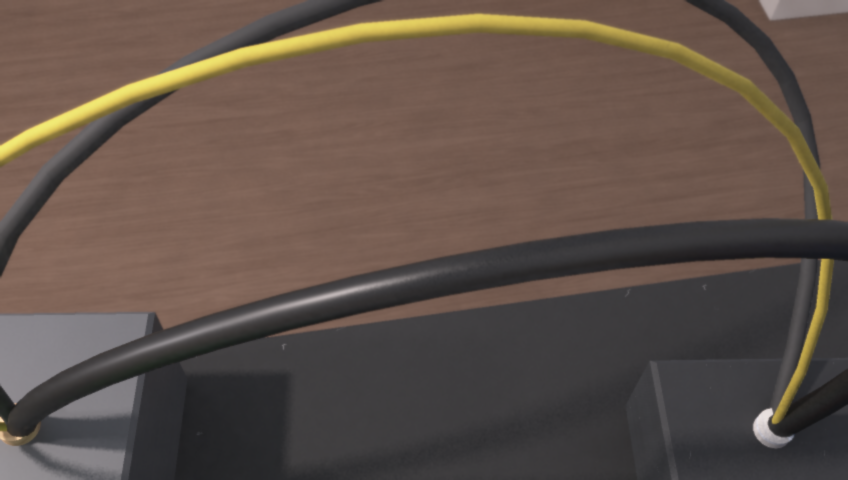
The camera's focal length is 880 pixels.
Determine the distance from the spot at pixel x=236, y=34 to the spot at pixel x=95, y=435. Measure in inches.
Answer:
6.7 inches.
Determine the distance from the spot at pixel x=813, y=234 to the spot at pixel x=209, y=8. Measure in inches.
Answer:
57.4 inches.
Determine the distance from the spot at pixel x=802, y=112 to the spot at pixel x=411, y=247. Measure in inches.
Answer:
37.9 inches.
